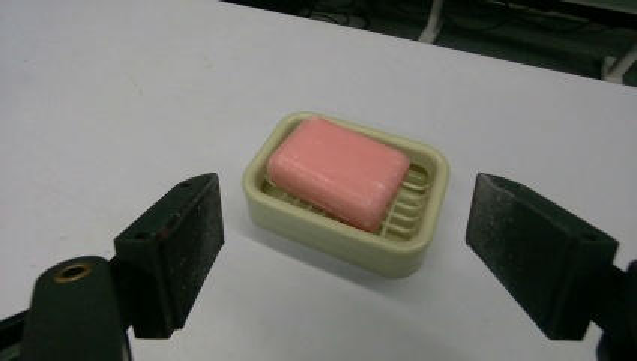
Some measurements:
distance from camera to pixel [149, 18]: 398 mm
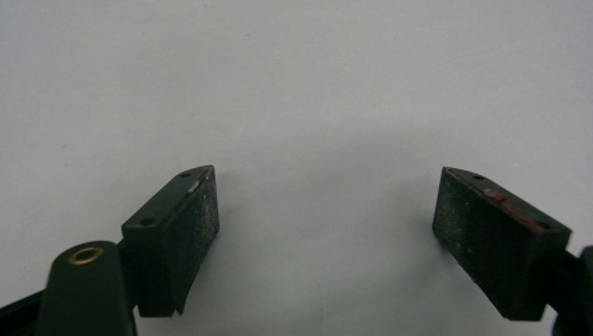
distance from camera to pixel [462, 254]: 93 mm
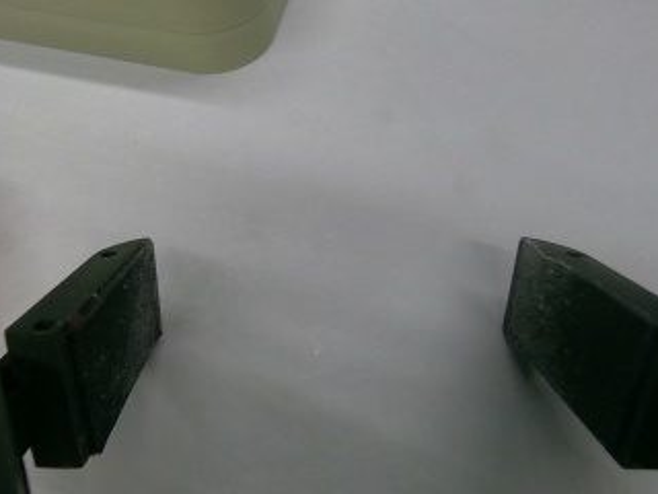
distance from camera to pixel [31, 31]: 134 mm
